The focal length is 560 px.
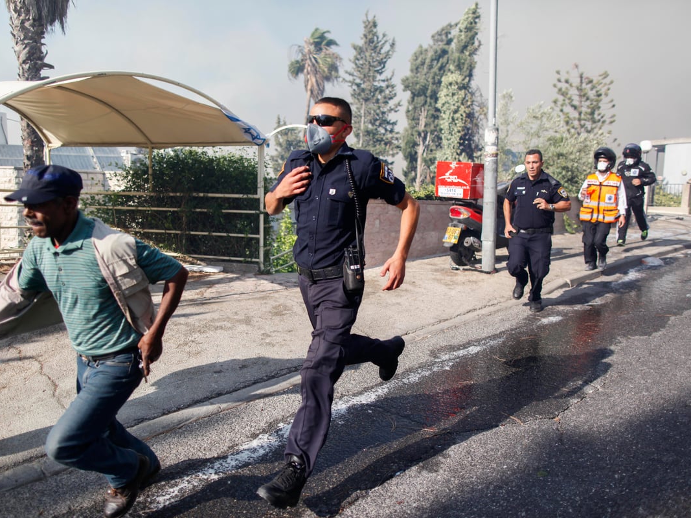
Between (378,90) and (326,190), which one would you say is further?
(378,90)

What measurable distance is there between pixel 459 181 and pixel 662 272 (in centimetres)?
413

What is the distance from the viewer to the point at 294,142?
67.3m

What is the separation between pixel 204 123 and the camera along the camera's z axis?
7.98 metres

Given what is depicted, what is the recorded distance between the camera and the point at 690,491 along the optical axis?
2.94 m

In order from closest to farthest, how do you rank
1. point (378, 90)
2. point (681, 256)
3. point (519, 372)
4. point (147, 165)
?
point (519, 372), point (147, 165), point (681, 256), point (378, 90)

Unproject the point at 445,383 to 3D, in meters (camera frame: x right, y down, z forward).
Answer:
(0.81, 1.01, 4.54)

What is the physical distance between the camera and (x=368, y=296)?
7.52 m

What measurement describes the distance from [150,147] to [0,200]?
13.9 ft

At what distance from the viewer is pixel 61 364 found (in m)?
4.70

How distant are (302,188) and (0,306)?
1591 mm

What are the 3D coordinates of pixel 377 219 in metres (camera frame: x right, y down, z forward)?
(0.55, -0.67, 9.52)

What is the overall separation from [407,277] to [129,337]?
6496 mm

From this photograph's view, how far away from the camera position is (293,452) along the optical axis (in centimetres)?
282

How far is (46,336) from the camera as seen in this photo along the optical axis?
5.35m

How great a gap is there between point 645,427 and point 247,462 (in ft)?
8.48

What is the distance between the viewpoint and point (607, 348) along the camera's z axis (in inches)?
218

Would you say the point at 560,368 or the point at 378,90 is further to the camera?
the point at 378,90

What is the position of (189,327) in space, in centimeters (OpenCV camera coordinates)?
(-162, 71, 580)

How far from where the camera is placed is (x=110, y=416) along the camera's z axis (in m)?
2.60

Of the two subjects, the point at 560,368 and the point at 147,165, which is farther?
the point at 147,165

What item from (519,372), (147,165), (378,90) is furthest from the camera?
(378,90)

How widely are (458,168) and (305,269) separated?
22.2 ft
